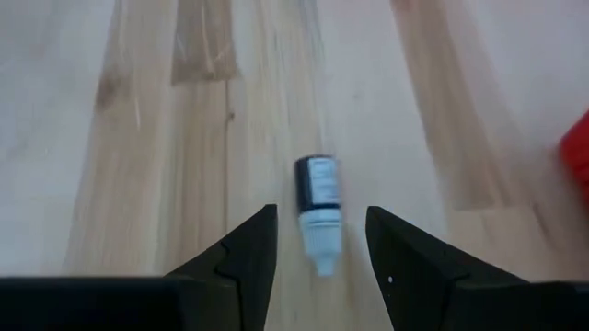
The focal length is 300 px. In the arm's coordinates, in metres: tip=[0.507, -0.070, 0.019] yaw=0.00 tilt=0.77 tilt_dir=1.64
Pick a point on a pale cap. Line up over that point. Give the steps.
Pale cap: at (321, 233)
Going straight down, the gripper lands at: (323, 225)
Error right in the image ≈ -0.001 m
Error up in the image ≈ -0.003 m
Image right, in the arm's axes = (cos(yaw), sin(yaw)) = (cos(0.00), sin(0.00)) = (1.000, 0.000)
Image up, in the arm's axes = (-sin(yaw), cos(yaw)) = (0.000, 1.000)
Move = error right × image right + error up × image up = -0.001 × (1.000, 0.000) + (-0.003) × (0.000, 1.000) = (-0.001, -0.003) m
Goal = tip + move = (0.507, -0.070) + (-0.001, -0.003) = (0.506, -0.073) m
Distance to move = √((-0.001)² + (-0.003)²) = 0.003 m
Lined up to begin with (within 0.02 m)? 0.003 < 0.02, so yes
